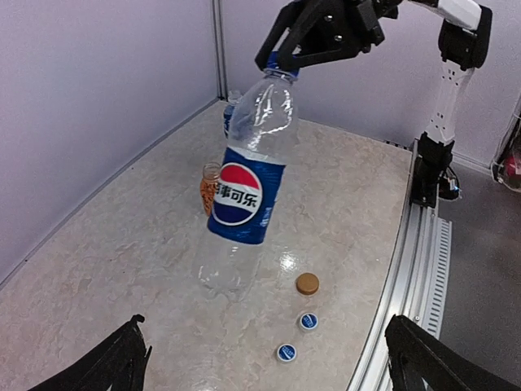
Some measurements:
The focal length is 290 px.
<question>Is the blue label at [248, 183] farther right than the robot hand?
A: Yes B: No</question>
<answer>B</answer>
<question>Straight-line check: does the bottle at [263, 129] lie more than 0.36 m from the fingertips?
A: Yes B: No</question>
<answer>B</answer>
